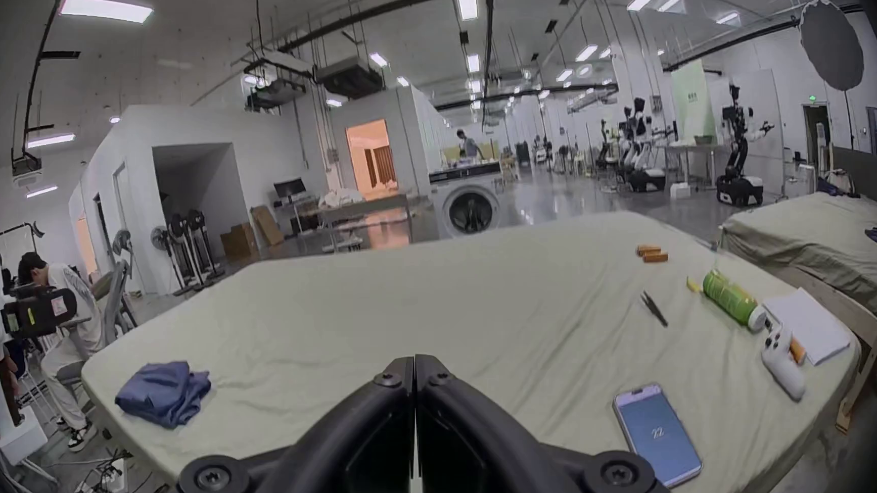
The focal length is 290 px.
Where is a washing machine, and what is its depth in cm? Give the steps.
Location: (466, 202)
Opposite edges: (433, 202), (499, 196)
Size in the image = √((499 - 433)² + (202 - 196)²) = 66 px
Real size ≈ 53.3 cm
Depth = focal length · real size / size in the image = 290 · 53.3 / 66 = 234.2 cm
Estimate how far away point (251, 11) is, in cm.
440.9
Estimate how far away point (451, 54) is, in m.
7.788
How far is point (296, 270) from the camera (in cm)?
121.0
